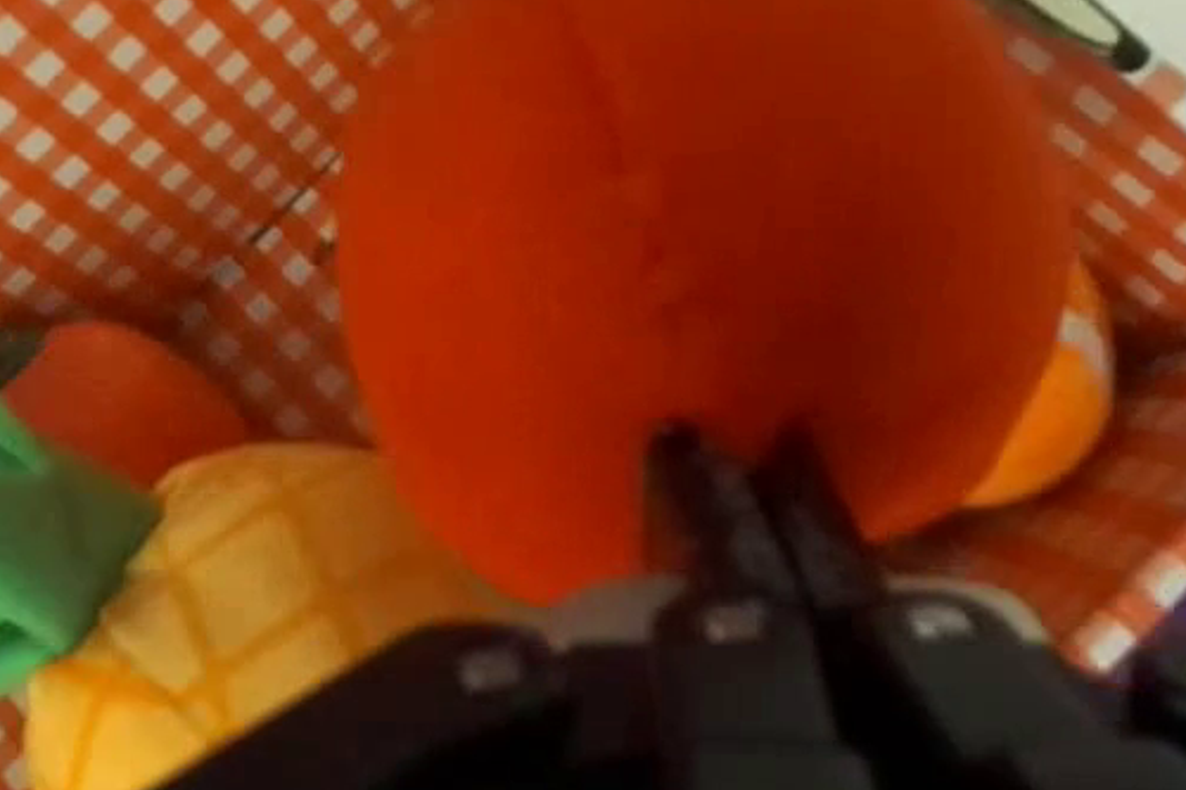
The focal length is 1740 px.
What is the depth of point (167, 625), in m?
0.24
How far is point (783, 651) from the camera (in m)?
0.12
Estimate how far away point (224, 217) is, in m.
0.33
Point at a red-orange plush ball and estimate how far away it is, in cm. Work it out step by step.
Location: (708, 207)
Opposite edges: (343, 298), (1054, 163)
Size in the image = sqrt((1054 - 343)^2 + (298 - 163)^2) = 724 px
Actual size ≈ 7.2 cm
Depth = focal length * actual size / size in the image = 1740 * 7.2 / 724 = 17.3 cm
